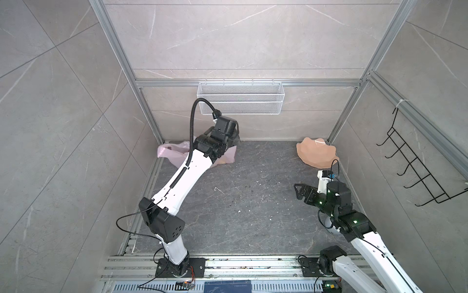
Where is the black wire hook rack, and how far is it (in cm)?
(424, 175), 64.7 cm
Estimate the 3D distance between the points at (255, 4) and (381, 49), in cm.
60.6
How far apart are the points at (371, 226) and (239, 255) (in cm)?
53.3
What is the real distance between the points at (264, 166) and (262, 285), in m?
0.597
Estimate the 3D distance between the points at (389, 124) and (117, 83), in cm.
124.2
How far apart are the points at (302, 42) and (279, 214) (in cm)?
82.2
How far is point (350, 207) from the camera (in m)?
0.558
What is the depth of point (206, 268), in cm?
76.2
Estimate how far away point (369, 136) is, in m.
0.935
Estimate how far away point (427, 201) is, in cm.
63.0
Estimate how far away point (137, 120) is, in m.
0.994
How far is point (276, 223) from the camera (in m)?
0.875
